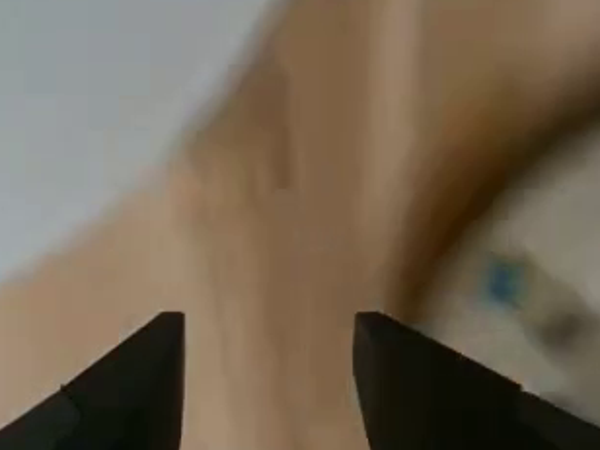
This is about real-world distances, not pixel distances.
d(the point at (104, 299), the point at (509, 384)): 0.180 meters
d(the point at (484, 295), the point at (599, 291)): 0.069 meters
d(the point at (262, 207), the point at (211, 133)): 0.038 meters
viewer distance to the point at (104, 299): 0.232 meters
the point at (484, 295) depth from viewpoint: 0.308 meters
